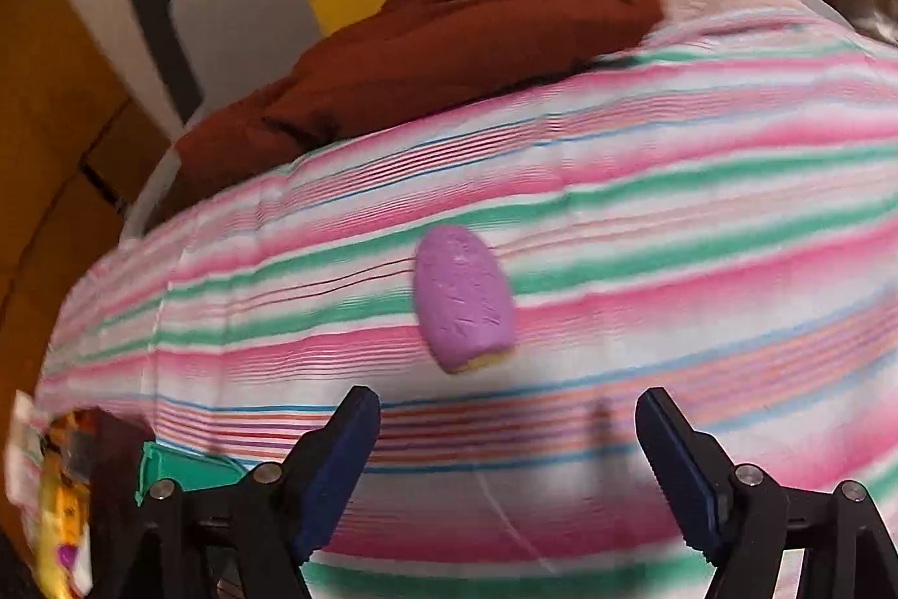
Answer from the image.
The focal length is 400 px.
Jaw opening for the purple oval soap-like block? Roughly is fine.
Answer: 0.04 meters
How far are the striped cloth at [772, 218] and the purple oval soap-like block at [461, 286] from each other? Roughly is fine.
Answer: 0.16 meters
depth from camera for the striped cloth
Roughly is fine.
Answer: 0.17 meters
